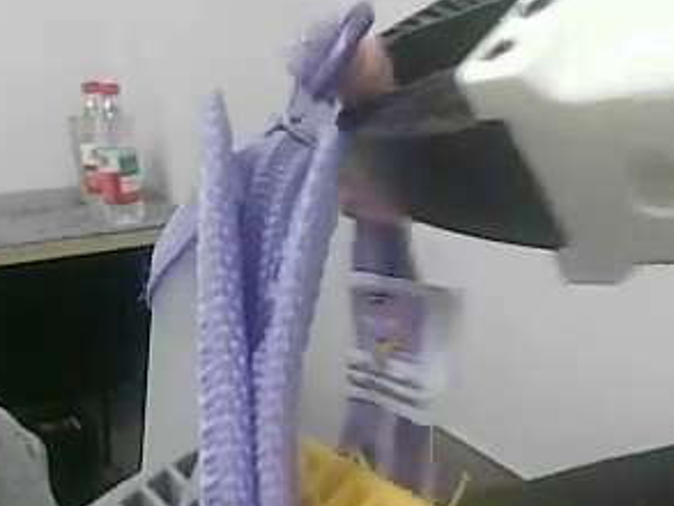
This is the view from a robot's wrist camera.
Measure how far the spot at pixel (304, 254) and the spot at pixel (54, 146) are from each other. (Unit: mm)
1830
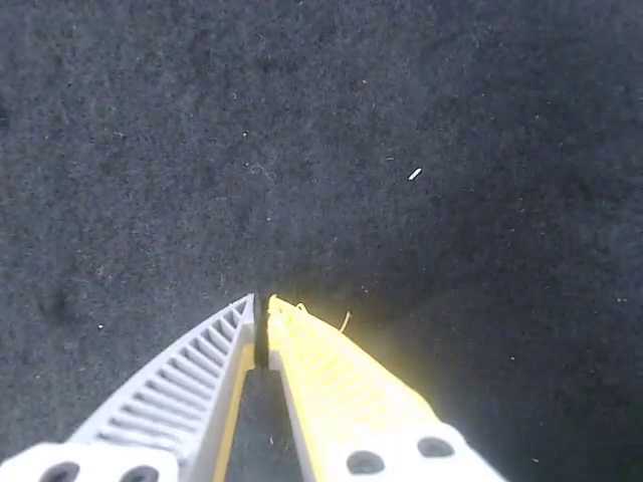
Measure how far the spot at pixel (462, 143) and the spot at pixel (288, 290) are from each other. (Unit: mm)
67
